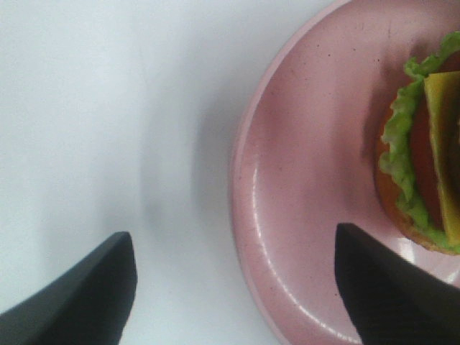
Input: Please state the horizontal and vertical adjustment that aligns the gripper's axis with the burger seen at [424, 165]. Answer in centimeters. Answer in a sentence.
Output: I'd say 9 cm to the right and 1 cm up.
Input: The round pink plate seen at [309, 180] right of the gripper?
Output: Yes
